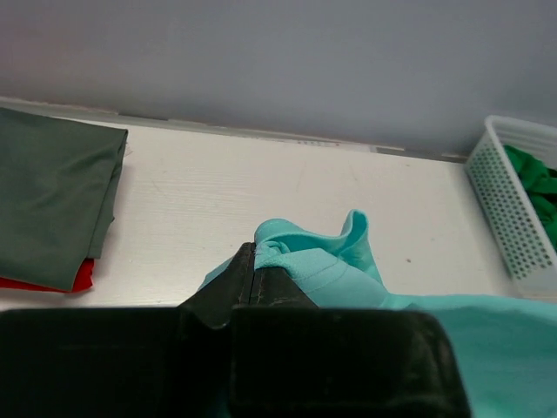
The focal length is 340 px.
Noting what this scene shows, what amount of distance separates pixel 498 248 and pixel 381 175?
0.251 meters

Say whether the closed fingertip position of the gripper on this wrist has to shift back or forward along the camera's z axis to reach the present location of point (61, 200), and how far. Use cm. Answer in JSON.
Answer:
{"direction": "forward", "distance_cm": 21.1}

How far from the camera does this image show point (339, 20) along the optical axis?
446mm

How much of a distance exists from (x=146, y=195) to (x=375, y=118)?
0.417 m

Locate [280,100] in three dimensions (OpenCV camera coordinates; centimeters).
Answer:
(1.4, -18.3, 55.8)

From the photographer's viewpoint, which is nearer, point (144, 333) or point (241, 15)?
point (144, 333)

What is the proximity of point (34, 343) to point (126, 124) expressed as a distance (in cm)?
56.4

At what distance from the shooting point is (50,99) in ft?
1.673

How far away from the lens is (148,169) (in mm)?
490

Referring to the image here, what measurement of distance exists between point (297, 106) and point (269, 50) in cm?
11.9

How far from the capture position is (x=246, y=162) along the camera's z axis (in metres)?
0.548

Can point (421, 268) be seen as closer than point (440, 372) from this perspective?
No

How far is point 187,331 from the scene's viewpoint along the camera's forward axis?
0.041 metres

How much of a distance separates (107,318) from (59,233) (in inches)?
14.58

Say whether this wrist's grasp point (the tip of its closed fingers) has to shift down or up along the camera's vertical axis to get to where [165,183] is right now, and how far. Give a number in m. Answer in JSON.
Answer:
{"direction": "up", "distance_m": 0.058}

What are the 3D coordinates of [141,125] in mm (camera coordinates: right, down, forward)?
(-209, -139, 546)

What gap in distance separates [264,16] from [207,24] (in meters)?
0.073

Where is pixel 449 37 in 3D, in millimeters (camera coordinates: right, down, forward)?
(254, -251, 483)

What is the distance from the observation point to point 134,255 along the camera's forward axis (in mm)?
424

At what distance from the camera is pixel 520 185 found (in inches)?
21.77

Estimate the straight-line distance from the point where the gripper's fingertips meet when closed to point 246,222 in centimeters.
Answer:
34.6

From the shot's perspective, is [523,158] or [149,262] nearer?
[149,262]

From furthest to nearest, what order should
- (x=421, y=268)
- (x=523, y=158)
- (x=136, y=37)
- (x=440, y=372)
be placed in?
(x=523, y=158)
(x=421, y=268)
(x=136, y=37)
(x=440, y=372)

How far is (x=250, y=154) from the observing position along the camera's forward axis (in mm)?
558

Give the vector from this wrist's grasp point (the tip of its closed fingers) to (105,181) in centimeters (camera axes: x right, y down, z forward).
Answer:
(-18.7, -5.2, 24.3)

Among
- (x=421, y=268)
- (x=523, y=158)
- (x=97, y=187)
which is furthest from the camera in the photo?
(x=523, y=158)

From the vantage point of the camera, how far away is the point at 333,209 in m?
0.551
